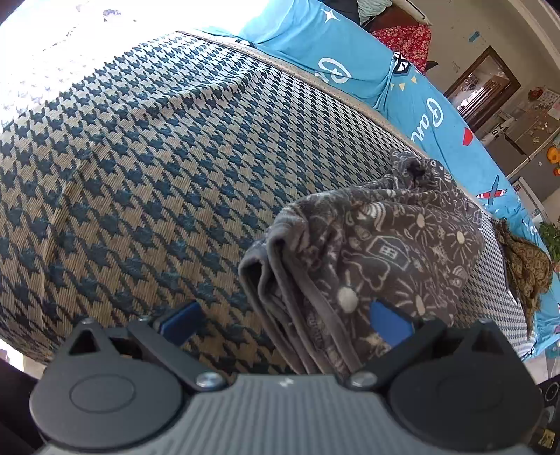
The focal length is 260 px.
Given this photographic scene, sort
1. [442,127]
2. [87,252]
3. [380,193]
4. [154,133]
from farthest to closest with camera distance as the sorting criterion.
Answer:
[442,127] > [380,193] > [154,133] > [87,252]

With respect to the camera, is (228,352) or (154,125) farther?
(154,125)

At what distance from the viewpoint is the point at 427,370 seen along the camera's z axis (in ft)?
0.192

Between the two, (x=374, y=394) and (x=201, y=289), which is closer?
(x=374, y=394)

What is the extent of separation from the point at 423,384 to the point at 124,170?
0.677 feet

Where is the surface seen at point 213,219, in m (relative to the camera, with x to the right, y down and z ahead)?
(-0.052, -0.016, 0.183)

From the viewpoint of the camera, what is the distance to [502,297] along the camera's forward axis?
0.474 metres

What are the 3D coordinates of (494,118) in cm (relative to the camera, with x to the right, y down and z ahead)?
(329.5, -195.2, 276.5)

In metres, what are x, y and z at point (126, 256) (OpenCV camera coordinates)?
(-0.096, 0.009, 0.135)

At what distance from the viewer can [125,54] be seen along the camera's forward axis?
0.223 meters

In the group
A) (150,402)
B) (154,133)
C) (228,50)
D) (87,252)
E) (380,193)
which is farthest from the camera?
(228,50)

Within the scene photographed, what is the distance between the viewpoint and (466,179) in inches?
27.38

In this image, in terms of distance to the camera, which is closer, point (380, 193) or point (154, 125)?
point (154, 125)

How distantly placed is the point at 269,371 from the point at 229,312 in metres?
0.046

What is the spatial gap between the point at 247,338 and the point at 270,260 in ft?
0.184

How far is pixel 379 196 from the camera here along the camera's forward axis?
252mm

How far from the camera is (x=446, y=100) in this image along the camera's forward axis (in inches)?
21.29

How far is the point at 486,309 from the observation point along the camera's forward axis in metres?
0.376

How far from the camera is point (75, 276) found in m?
0.113

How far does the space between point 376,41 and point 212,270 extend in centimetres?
60.0

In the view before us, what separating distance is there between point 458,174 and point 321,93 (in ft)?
1.747

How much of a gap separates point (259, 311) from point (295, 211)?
0.069 meters

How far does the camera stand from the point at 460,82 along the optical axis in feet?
9.106
